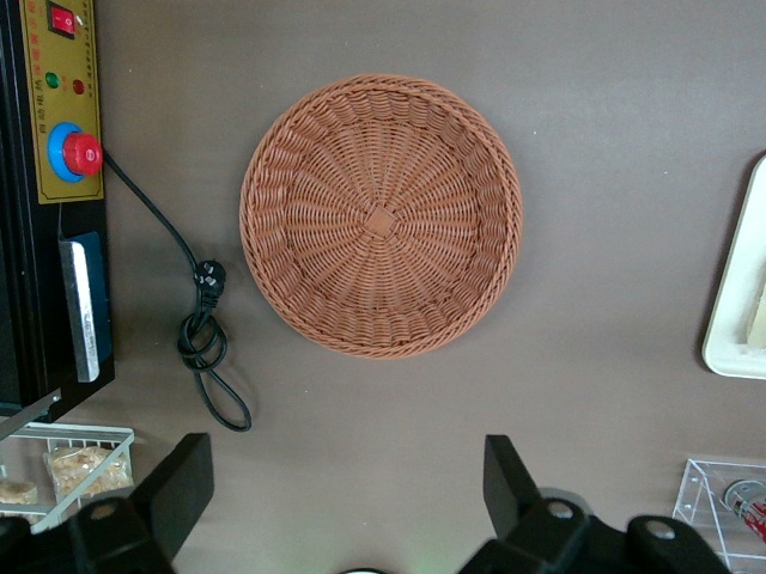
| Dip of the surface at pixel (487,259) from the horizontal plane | 61° |
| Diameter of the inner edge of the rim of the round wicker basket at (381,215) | 27cm |
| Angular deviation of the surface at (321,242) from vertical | 89° |
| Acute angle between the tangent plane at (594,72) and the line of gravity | 90° |
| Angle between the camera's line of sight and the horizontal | 75° |
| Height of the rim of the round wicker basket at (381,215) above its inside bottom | 5cm |
